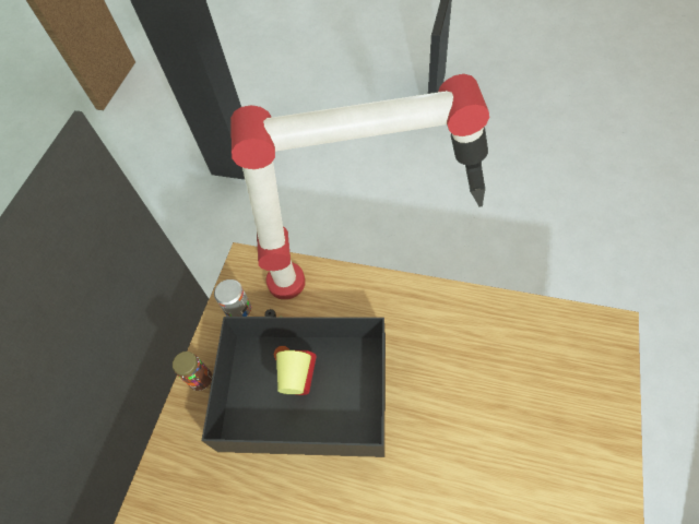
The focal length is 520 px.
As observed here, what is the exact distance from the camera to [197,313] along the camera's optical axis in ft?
6.425

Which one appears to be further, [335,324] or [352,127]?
[335,324]

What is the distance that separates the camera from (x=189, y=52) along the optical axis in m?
1.975

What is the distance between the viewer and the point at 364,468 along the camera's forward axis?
1.204m

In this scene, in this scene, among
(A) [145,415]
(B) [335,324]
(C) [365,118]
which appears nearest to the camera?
(C) [365,118]

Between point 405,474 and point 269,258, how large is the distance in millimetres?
593

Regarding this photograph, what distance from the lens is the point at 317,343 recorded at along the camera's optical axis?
4.495 feet

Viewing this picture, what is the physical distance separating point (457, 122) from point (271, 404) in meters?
0.791

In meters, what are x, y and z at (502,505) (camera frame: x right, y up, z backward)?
(0.332, -0.529, -1.143)

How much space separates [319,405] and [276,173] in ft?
5.152

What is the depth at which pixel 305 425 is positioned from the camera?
4.143 feet

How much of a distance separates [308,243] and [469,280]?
28.47 inches

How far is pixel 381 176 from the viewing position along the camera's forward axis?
2.541 m

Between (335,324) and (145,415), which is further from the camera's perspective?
(145,415)

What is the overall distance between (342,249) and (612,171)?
129.7 cm

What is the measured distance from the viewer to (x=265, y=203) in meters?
1.117

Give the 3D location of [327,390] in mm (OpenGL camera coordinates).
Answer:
(-56, -319, -1303)

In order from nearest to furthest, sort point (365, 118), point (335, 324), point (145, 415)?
point (365, 118) < point (335, 324) < point (145, 415)

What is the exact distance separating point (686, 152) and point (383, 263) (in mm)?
1515

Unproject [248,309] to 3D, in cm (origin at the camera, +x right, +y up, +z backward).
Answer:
(-27.4, -12.9, -141.4)

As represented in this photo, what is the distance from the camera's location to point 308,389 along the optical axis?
1264 millimetres

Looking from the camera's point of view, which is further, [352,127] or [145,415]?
[145,415]

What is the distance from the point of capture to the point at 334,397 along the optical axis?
4.238 feet
